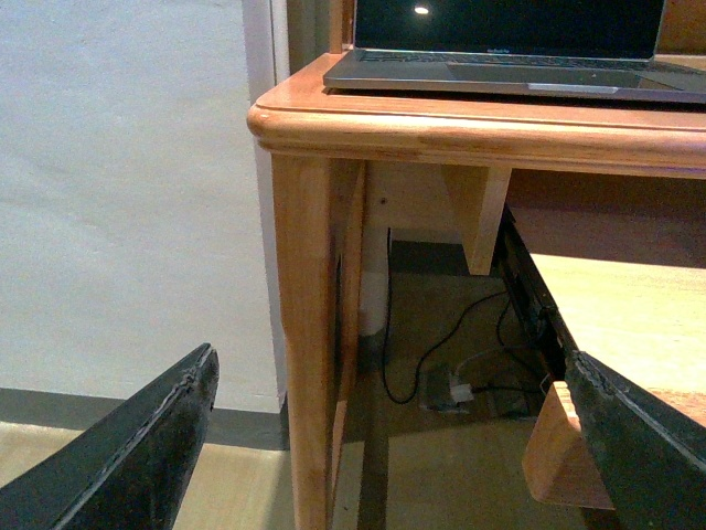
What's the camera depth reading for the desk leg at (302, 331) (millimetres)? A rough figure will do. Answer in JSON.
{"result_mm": 344}
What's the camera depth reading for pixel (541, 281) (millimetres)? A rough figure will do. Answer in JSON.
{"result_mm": 252}
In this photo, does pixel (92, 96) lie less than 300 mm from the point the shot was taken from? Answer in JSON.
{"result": false}
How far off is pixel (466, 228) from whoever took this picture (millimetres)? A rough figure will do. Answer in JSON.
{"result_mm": 324}
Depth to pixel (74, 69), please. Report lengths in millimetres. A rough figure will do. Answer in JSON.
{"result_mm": 544}
